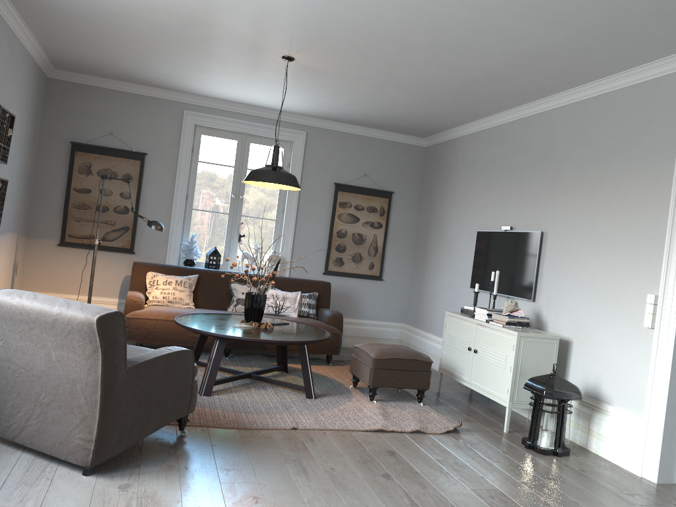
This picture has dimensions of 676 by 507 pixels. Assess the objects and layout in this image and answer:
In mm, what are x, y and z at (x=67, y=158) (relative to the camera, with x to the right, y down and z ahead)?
(-2933, -991, 6335)

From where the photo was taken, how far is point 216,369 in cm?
438

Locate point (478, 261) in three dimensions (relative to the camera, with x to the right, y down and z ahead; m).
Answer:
(1.42, 0.12, 5.93)

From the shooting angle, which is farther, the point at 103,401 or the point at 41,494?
the point at 103,401

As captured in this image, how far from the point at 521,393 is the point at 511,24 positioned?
103 inches

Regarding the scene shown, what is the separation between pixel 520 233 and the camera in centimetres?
529

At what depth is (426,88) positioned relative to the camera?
5.27 metres

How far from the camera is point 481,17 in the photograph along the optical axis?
3.62 metres

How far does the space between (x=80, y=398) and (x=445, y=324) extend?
11.3ft

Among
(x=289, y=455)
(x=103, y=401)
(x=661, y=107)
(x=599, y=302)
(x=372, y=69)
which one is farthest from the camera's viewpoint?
(x=372, y=69)

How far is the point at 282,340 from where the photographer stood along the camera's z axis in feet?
14.1

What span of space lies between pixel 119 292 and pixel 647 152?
210 inches

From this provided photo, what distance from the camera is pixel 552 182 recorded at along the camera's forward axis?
5.00 meters

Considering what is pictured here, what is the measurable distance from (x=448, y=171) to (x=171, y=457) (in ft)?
15.7

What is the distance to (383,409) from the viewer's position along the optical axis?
451cm

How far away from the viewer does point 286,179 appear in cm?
471

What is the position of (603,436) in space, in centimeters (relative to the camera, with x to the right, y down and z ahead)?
(185, 130, 408)

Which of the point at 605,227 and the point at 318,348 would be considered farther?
the point at 318,348

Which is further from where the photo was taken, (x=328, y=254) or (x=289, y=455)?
(x=328, y=254)

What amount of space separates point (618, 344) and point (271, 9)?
10.9 ft

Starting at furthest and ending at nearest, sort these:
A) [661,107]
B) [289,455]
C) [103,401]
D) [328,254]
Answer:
[328,254] > [661,107] > [289,455] > [103,401]

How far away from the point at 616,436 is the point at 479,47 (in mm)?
2831

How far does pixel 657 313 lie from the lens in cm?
376
